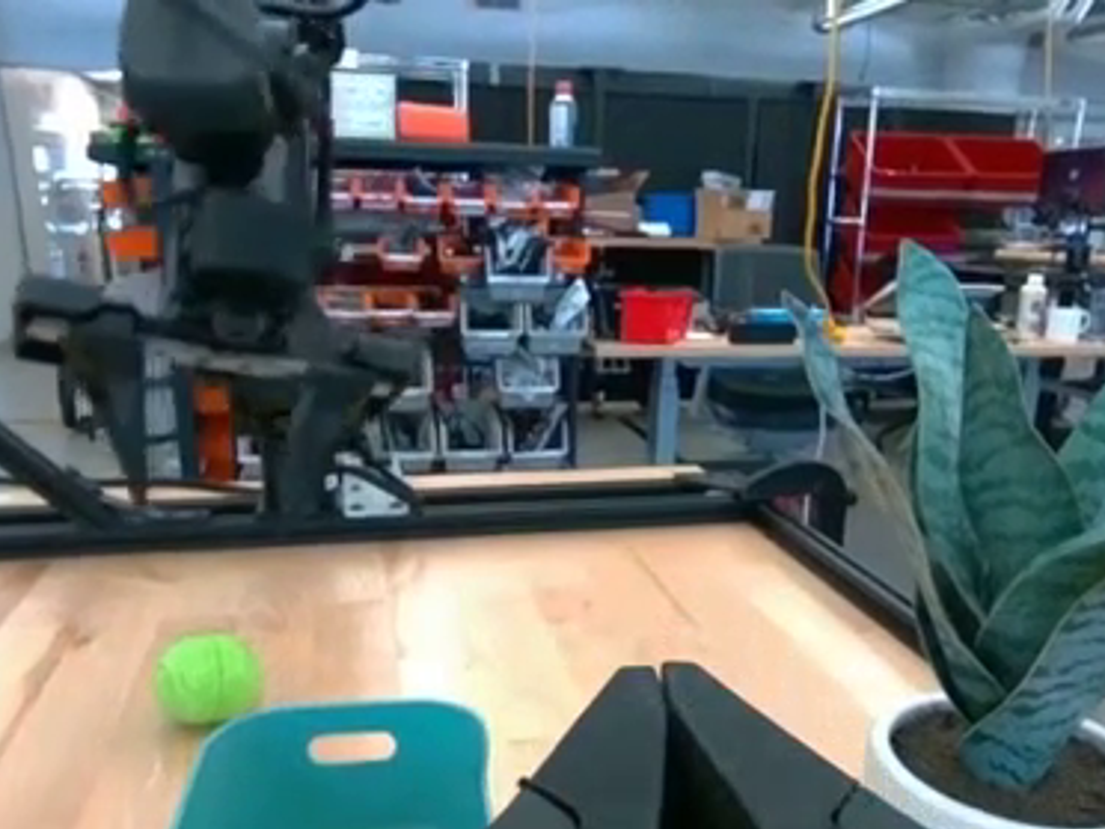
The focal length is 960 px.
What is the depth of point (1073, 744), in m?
0.335
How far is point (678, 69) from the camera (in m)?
4.212
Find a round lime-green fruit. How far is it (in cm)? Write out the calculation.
Location: (209, 678)
Opposite edges: (155, 678), (262, 678)
Span in pixels = 262 − 155 = 107 px
Actual span ≈ 5.0 cm
Distance from the camera = focal length × actual span ÷ span in pixels = 960 × 5.0 ÷ 107 = 44.9 cm
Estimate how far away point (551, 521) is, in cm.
77.3
